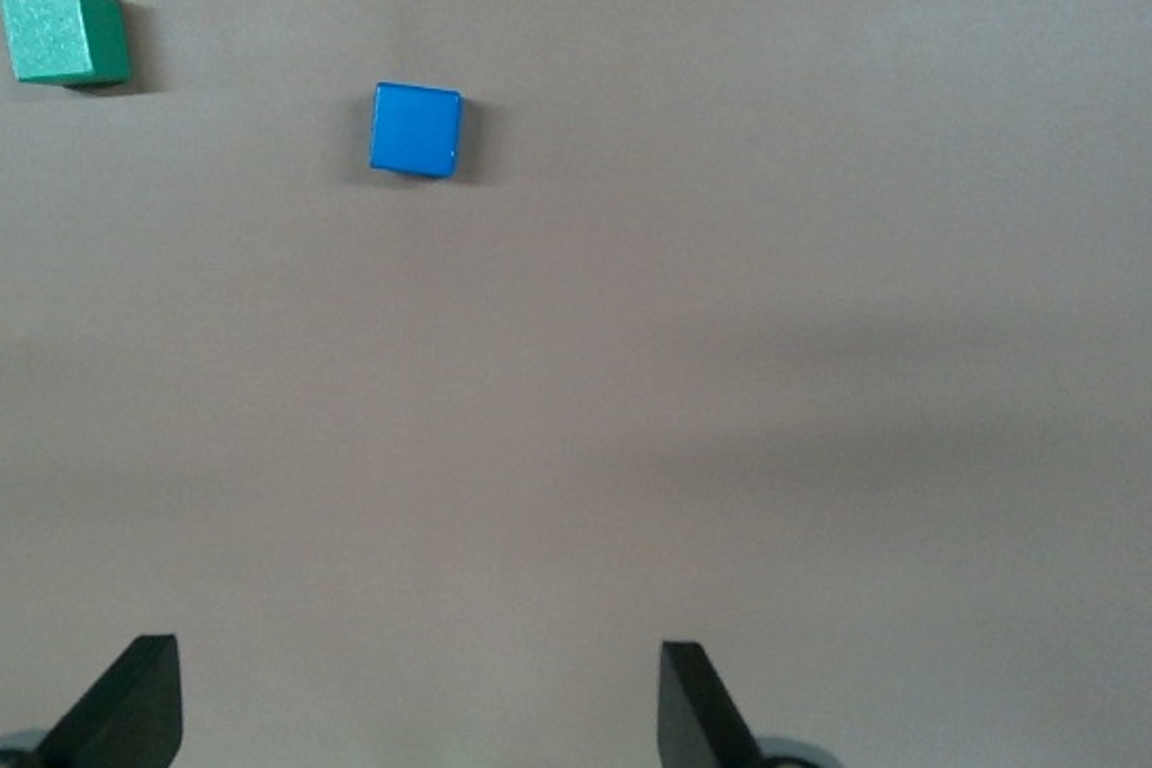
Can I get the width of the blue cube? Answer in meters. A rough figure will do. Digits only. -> 0.05
